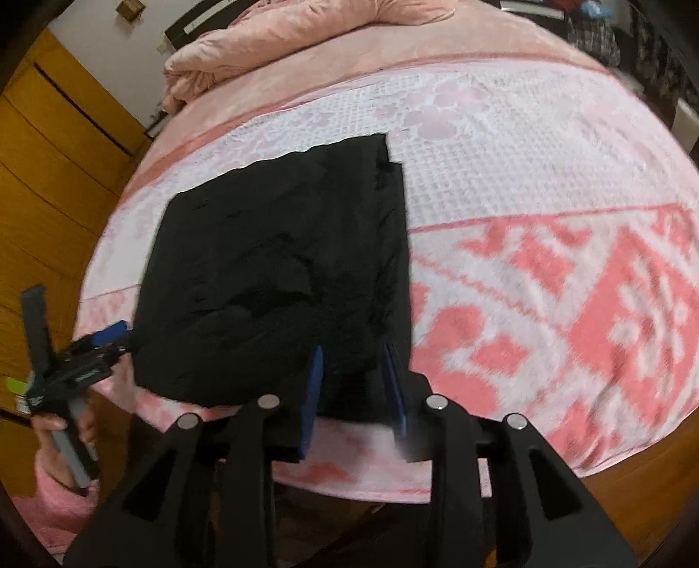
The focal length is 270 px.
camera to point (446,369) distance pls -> 17.9 cm
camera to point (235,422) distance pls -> 6.8 cm
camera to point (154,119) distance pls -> 137.9 cm
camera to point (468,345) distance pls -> 18.0 cm
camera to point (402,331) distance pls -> 18.5 cm
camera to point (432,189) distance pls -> 24.0 cm
